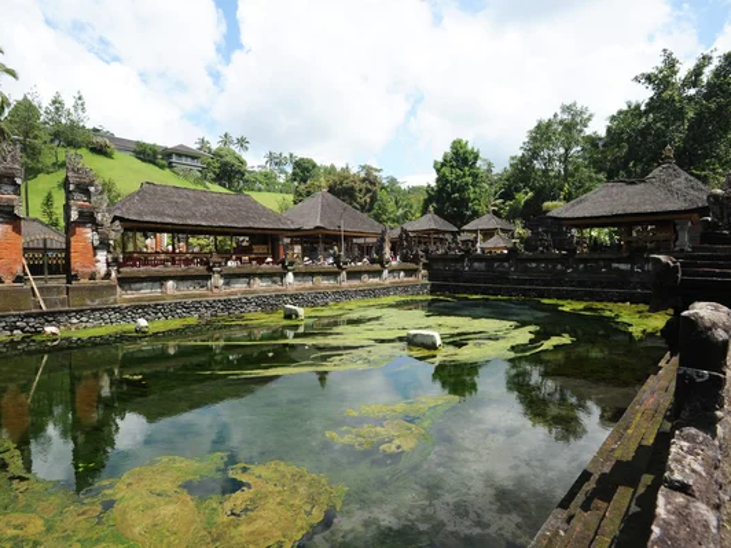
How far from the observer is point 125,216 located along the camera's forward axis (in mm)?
18367

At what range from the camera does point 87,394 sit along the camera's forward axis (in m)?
7.83

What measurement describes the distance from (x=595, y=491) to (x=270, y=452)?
3.94 metres

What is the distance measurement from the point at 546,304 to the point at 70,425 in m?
18.7

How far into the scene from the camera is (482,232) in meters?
41.9

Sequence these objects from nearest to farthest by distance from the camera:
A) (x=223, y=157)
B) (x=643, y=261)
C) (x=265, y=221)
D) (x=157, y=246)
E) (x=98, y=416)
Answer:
1. (x=98, y=416)
2. (x=643, y=261)
3. (x=265, y=221)
4. (x=157, y=246)
5. (x=223, y=157)

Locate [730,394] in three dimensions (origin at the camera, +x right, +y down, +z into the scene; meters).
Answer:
(2.51, 0.83, 2.98)

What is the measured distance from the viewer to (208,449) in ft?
18.7

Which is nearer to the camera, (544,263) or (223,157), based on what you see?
(544,263)

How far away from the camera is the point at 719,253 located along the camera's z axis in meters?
5.98

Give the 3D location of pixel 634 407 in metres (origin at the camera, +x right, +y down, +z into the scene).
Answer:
(3.12, 1.55, 4.98)

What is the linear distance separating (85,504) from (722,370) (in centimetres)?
569

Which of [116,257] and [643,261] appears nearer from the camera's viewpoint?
[116,257]

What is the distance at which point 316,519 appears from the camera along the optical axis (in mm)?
4210

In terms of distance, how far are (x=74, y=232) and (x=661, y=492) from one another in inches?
641

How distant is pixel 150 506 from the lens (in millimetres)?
4355

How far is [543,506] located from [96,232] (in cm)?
1514

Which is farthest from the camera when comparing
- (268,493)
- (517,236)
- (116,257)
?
(517,236)

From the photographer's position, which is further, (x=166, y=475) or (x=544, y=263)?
(x=544, y=263)

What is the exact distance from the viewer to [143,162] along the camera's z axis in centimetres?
6614

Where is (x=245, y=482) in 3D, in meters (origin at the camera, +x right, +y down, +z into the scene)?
(-1.42, 2.45, 4.84)

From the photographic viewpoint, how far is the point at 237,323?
48.7 ft

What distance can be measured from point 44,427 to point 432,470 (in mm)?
6016
